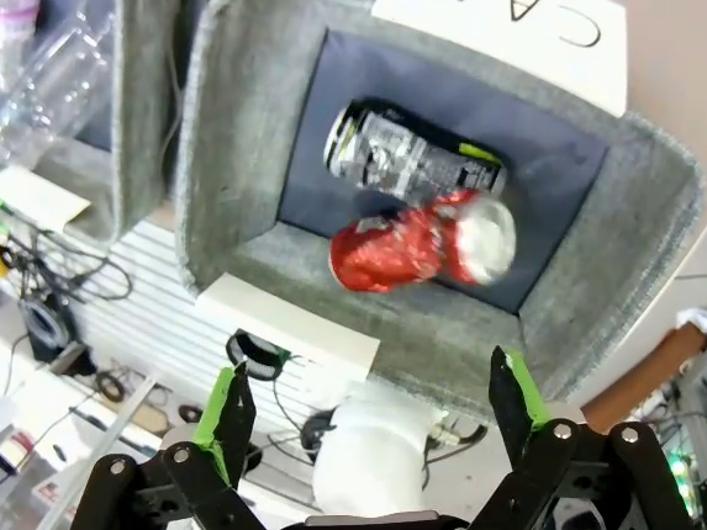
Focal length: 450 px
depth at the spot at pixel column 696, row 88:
22 centimetres
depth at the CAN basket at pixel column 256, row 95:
27 centimetres
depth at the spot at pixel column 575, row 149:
26 centimetres
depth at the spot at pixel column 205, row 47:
20 centimetres
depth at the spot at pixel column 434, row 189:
28 centimetres
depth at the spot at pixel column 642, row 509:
7 centimetres
